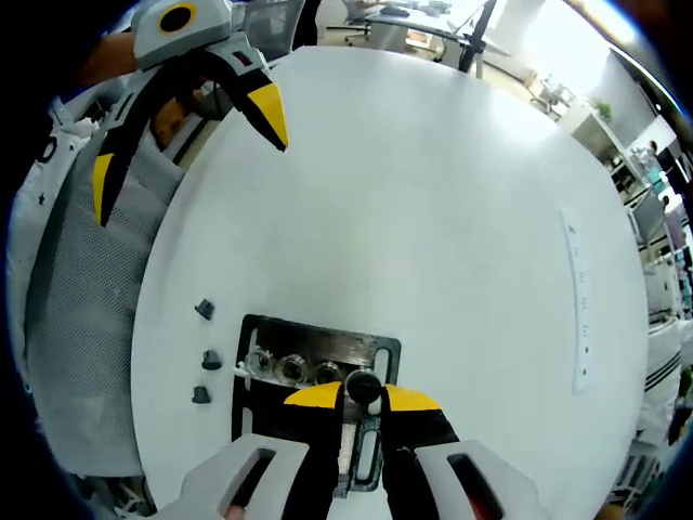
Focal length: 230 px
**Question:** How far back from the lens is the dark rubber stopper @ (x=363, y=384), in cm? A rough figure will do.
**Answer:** Maybe 11cm.

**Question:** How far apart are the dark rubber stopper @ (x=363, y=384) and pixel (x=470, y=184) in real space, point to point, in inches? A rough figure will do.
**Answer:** 10in or so.

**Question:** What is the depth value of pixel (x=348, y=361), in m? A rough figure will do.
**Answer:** About 0.14m.

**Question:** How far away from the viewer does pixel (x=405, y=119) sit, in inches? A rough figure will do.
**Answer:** Roughly 11in from the viewpoint.

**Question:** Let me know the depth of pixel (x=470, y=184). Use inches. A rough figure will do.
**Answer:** I'd estimate 10in.

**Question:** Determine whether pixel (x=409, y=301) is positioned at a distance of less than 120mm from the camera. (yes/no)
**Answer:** no

